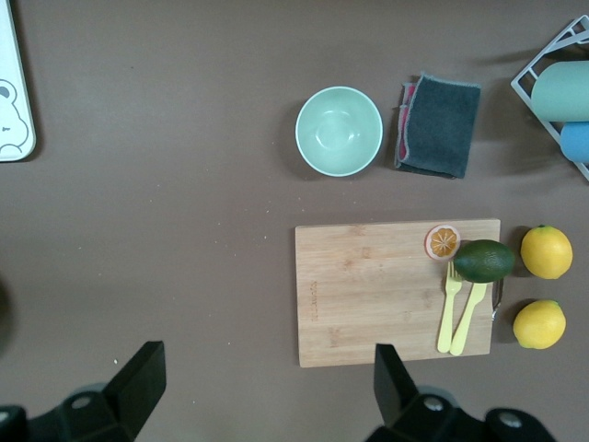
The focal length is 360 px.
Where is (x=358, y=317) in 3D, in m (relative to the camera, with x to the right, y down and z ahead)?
(0.100, 0.153, 0.577)

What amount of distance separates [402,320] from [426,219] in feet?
0.559

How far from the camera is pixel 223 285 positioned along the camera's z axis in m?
0.569

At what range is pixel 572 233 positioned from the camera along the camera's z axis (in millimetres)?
587

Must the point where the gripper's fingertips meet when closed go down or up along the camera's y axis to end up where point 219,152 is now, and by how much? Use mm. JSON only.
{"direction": "up", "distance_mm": 164}

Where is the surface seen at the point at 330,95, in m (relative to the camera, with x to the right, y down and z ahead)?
(0.046, -0.173, 0.482)

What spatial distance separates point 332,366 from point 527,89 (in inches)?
21.17

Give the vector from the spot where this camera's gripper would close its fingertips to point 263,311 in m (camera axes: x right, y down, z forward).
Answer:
(-0.043, 0.086, 0.418)

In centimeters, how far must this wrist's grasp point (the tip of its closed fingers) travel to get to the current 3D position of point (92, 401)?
7.7

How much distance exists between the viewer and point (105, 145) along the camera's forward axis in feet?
1.702

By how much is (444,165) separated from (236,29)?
14.09 inches

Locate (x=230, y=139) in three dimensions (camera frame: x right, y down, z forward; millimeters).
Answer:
(-98, -123, 528)

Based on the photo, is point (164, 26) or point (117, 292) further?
point (117, 292)

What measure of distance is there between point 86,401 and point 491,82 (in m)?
0.619

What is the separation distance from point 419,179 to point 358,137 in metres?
0.123

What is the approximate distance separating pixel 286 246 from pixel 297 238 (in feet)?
0.086

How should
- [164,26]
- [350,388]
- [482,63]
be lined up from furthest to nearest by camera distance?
[350,388]
[482,63]
[164,26]

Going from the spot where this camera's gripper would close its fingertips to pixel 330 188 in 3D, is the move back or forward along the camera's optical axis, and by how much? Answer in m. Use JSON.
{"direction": "forward", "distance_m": 0.386}

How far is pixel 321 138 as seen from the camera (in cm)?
52.5

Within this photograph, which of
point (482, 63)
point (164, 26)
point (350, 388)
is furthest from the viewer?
point (350, 388)

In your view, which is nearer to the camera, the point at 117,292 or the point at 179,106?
the point at 179,106

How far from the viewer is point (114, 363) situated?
1.914ft

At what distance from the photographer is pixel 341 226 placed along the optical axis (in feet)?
1.799

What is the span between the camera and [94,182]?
528 millimetres

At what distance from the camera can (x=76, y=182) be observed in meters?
0.526

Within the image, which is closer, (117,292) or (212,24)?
(212,24)

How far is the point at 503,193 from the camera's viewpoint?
56.8 cm
